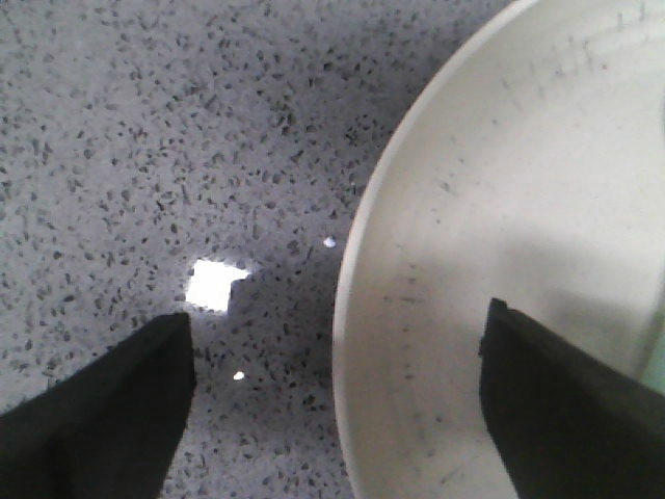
pixel 79,471 observed depth: 0.069 metres
point-to-point distance pixel 292,204–pixel 561,135: 0.077 metres
measured depth of pixel 462,55: 0.122 metres
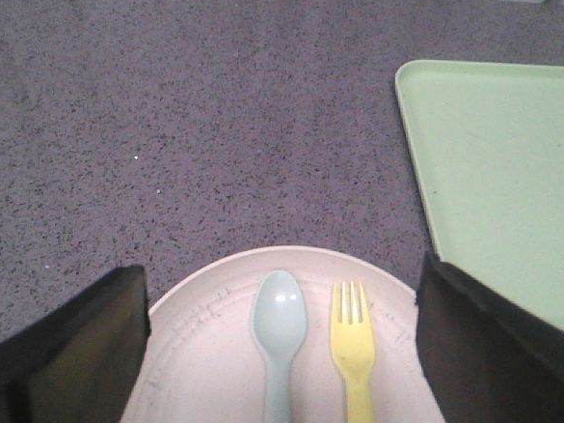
pixel 525,147 observed depth: 0.391 metres
point-to-point distance pixel 297,332–pixel 131,101: 0.240 metres
measured depth of pixel 297,332: 0.282 metres
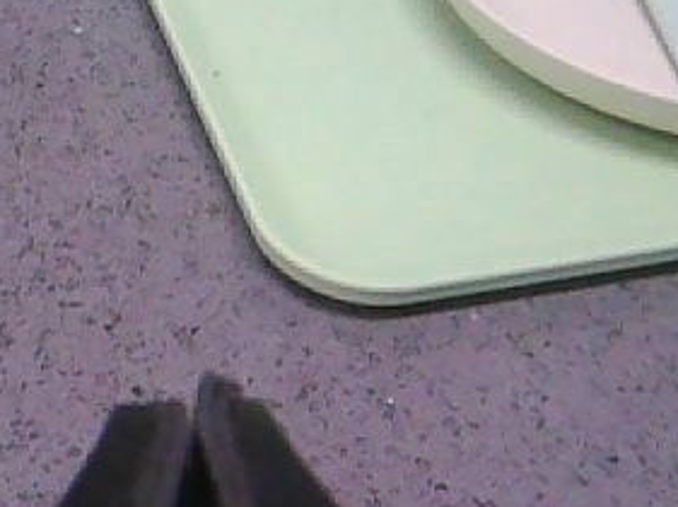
pixel 445,228 observed depth: 0.355 metres
point-to-point distance pixel 206,363–pixel 667,249: 0.137 metres
measured depth of pixel 215,503: 0.099 metres
